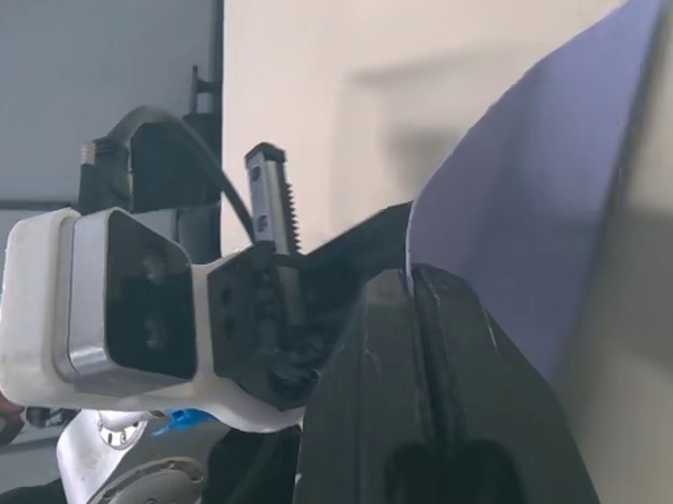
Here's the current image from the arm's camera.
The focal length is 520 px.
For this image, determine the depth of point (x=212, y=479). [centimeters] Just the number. 26.9
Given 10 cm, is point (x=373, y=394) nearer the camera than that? Yes
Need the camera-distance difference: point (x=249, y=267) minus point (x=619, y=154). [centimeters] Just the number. 5.4
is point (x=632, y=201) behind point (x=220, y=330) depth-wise No
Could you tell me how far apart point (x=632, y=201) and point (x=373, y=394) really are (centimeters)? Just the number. 8.5
